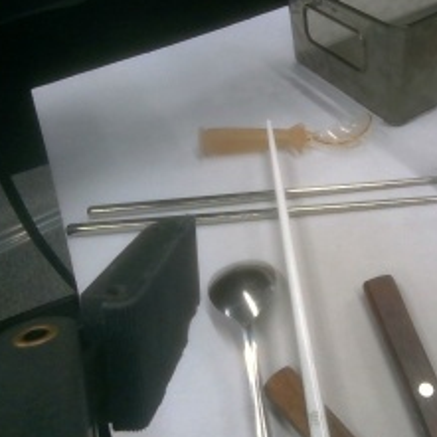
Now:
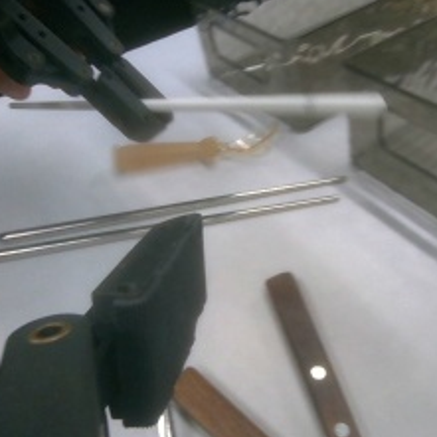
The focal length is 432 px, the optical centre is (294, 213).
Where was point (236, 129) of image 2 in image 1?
[326, 118]
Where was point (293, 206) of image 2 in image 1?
[389, 204]
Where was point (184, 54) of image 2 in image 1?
[272, 36]
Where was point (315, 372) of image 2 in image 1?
[422, 389]
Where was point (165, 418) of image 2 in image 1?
[260, 419]
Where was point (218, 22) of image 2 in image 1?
[314, 4]
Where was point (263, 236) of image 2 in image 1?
[358, 233]
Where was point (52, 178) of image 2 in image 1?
[138, 156]
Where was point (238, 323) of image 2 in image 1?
[333, 324]
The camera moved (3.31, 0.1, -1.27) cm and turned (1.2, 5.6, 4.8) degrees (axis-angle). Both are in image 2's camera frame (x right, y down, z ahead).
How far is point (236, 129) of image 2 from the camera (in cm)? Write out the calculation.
Match in image 1: (326, 118)
Lens distortion: small
With the camera's turn undone = (326, 118) rotated by (-1.2, -5.6, -4.8) degrees = (276, 127)
Shift in x = 276 - 236 = 40 px
Pixels from centre = 276 - 294 = -18 px
Depth = (focal length · move right - pixels from centre · move ahead) / shift = (432 · 3.31 - (-18) · (-1.27)) / 40 = (1429.92 - 22.86) / 40 = 1407.06 / 40 = 35.2 cm
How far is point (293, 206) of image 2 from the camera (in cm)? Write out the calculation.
Match in image 1: (389, 204)
Lens distortion: small
With the camera's turn undone = (389, 204) rotated by (-1.2, -5.6, -4.8) degrees = (345, 207)
Shift in x = 345 - 293 = 52 px
Pixels from centre = 345 - 294 = 51 px
Depth = (focal length · move right - pixels from centre · move ahead) / shift = (432 · 3.31 - 51 · (-1.27)) / 52 = (1429.92 - (-64.77)) / 52 = 1494.69 / 52 = 28.7 cm
